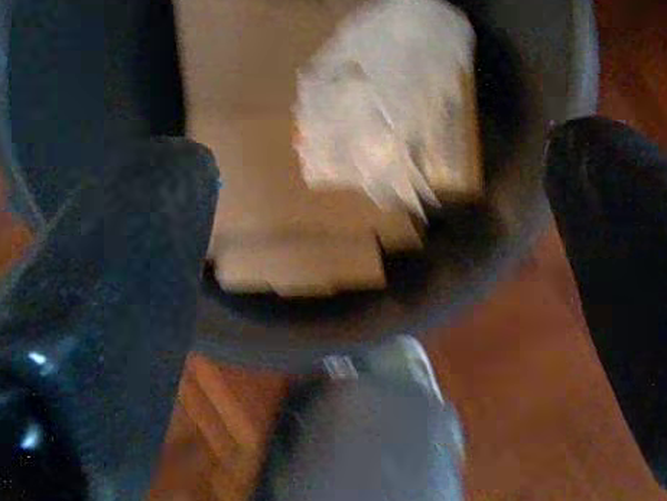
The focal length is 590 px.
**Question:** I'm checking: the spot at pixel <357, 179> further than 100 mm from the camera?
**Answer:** yes

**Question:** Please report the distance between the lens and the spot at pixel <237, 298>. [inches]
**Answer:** 13.8 in

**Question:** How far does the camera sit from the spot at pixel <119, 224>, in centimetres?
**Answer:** 6.7 cm

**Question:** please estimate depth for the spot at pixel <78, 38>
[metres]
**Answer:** 0.351 m

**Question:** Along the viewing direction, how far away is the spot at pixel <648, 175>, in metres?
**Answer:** 0.068 m

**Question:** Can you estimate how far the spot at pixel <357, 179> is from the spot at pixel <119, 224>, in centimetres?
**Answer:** 29.4 cm

